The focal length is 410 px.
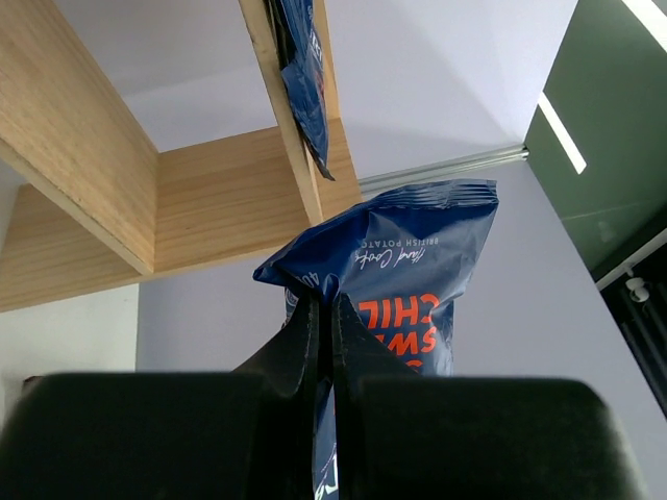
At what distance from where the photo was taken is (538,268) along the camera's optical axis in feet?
2.768

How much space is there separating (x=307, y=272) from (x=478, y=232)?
0.078 m

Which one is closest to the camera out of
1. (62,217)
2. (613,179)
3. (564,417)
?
(564,417)

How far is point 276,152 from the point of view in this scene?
1.820 ft

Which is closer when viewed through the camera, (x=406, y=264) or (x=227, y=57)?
(x=406, y=264)

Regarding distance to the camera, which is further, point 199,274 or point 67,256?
point 199,274

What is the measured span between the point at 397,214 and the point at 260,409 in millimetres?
128

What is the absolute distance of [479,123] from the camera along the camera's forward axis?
0.865 metres

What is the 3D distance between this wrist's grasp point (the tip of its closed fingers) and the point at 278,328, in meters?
0.742

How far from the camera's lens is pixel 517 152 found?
37.66 inches

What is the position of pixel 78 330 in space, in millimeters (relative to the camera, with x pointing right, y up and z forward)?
(-414, -124, 650)

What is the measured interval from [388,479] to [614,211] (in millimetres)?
2060

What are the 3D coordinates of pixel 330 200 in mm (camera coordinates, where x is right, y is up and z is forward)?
(-5, 67, 509)

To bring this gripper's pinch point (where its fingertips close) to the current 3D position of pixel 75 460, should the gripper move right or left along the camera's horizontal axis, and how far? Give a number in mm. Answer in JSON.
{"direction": "left", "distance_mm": 17}

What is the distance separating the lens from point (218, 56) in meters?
0.629

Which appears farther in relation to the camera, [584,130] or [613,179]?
[613,179]

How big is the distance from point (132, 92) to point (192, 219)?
0.977 feet

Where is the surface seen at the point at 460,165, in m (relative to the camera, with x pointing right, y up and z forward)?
(0.298, 0.211, 0.965)

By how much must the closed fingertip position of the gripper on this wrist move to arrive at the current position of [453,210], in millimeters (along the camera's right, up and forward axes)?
(50, 37, 15)

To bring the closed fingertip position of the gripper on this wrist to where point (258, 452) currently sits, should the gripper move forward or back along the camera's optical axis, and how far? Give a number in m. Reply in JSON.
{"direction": "back", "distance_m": 0.114}

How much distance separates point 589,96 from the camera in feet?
3.587

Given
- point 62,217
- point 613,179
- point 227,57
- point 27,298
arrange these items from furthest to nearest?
point 613,179 → point 227,57 → point 62,217 → point 27,298

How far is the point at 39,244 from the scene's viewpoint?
1.747ft

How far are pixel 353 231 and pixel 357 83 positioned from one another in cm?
65.4

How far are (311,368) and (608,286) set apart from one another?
2739 millimetres

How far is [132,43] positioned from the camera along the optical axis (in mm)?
587

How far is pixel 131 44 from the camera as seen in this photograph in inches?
23.14
